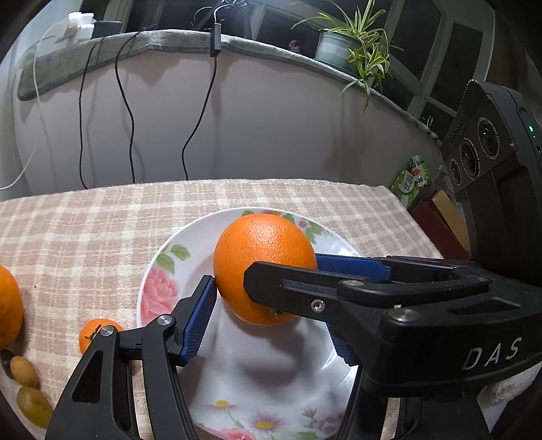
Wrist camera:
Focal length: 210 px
> Estimate how far pixel (363, 291) lies from pixel (186, 131) in the physical scene. Use meters.
0.405 m
> Say whether pixel (197, 171) is located less than 0.94 m from the camera that shot this.
yes
> depth of pixel (132, 70)
Use meters.
0.221 m
> Estimate the distance between the camera and pixel (147, 274). Use meters.
0.109 m
> depth from camera for pixel (186, 131)
Use meters.
0.354 m
> What is the distance between the camera and pixel (363, 291) (meters)?
0.052 m
> How far is pixel (145, 200) from where the picture was taken (meters)?
0.195 m
> I'd like the distance from the camera to pixel (383, 161). Use meters.
0.612 m
